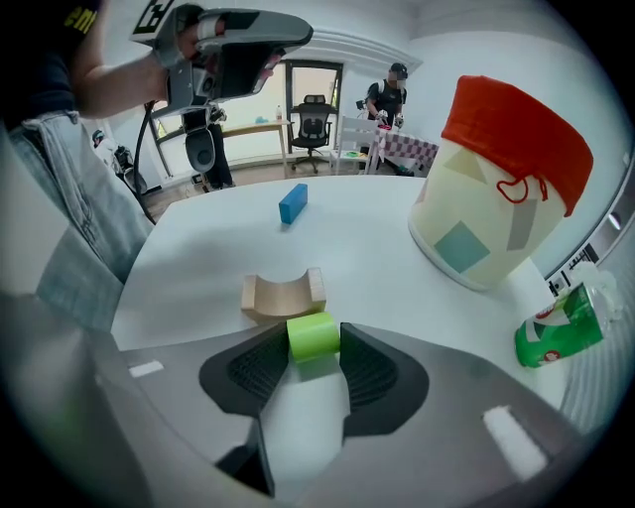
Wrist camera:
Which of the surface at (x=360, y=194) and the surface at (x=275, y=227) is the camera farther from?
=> The surface at (x=360, y=194).
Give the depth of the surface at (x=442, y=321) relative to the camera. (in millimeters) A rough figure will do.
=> Approximately 117 millimeters.
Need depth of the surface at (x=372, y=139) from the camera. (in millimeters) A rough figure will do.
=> Approximately 1275 millimeters.
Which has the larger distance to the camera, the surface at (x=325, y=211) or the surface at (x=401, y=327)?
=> The surface at (x=325, y=211).
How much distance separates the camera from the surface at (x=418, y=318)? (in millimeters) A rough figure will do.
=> Approximately 122 millimeters.
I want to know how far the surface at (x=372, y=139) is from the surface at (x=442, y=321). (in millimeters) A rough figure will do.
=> Approximately 1741 millimeters.
